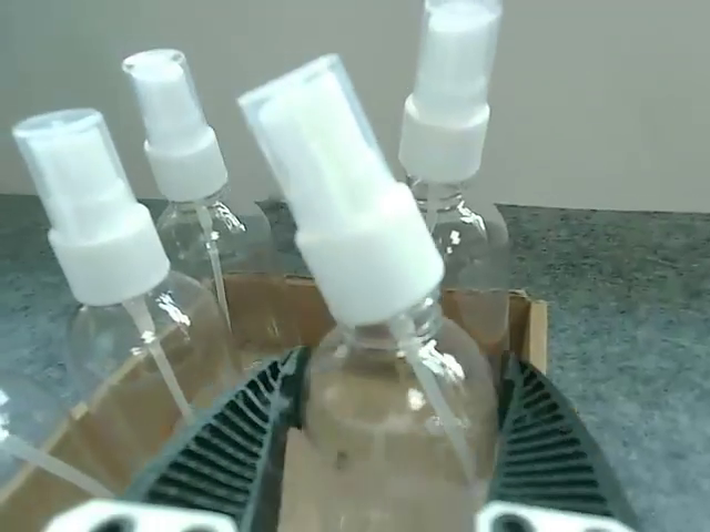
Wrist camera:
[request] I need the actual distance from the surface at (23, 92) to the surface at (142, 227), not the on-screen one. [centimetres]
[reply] 41.8 centimeters.
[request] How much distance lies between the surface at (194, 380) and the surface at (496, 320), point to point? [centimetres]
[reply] 9.7 centimeters.
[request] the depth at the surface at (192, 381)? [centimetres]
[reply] 14.2 centimeters.
